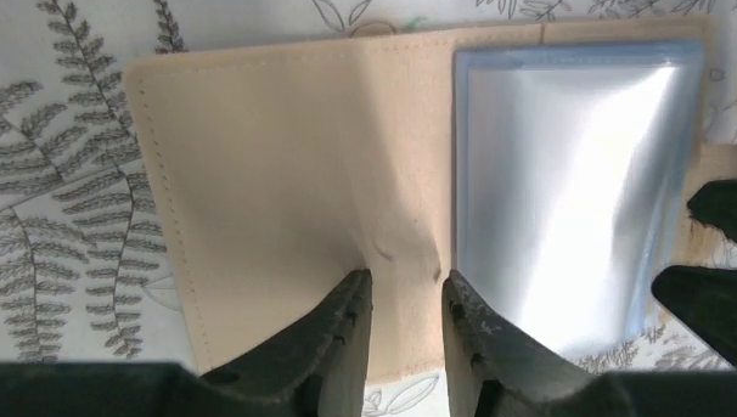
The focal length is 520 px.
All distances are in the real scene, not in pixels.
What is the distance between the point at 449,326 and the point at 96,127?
93mm

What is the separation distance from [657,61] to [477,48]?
0.176 feet

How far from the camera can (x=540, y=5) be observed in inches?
5.36

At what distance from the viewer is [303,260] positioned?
0.476ft

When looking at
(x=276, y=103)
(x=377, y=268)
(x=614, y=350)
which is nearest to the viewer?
(x=276, y=103)

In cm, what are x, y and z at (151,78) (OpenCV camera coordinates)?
(-4.9, -2.9, 12.2)

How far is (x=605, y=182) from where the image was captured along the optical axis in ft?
0.494

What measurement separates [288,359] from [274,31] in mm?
78

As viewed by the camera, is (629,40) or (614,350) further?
(614,350)

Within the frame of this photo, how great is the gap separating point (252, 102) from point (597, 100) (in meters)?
0.092

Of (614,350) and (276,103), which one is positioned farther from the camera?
(614,350)

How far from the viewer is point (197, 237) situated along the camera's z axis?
13.7 centimetres

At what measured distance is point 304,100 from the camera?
5.14 inches

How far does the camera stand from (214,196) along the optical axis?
0.439 ft

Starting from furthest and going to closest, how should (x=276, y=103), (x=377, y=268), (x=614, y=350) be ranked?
(x=614, y=350), (x=377, y=268), (x=276, y=103)

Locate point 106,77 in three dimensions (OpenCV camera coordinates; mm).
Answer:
(-58, -29, 121)

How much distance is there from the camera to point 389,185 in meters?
0.144

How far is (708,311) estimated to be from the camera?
0.388 ft

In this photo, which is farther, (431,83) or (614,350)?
(614,350)

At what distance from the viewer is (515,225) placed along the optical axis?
15.1 centimetres

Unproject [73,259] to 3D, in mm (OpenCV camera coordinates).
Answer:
(-72, 13, 133)

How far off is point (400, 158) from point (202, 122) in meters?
0.051
